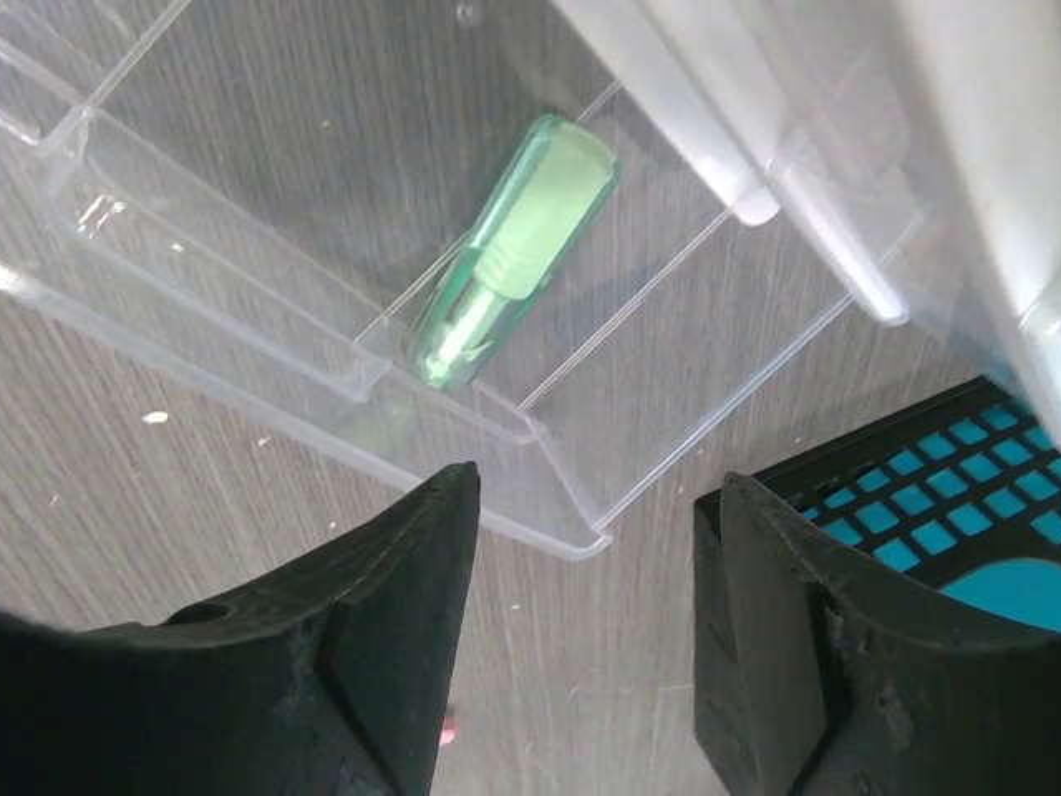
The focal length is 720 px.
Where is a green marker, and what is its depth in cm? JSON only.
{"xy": [554, 189], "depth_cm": 19.1}
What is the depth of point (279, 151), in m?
0.176
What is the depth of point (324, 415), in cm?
22.4
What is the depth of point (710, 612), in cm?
37.6
